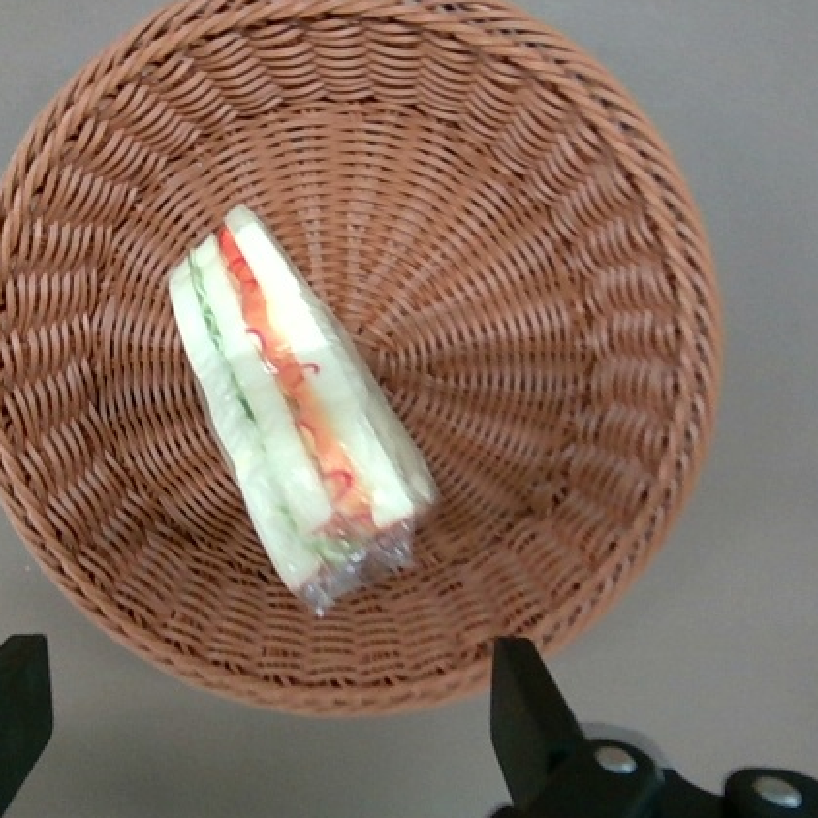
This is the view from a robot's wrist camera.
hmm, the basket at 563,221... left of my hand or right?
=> Right
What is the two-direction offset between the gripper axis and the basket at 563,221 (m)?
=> 0.109 metres to the right; 0.103 metres up
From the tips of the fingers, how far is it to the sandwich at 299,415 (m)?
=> 0.098 metres
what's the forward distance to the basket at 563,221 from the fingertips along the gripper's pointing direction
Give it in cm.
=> 16.9 centimetres
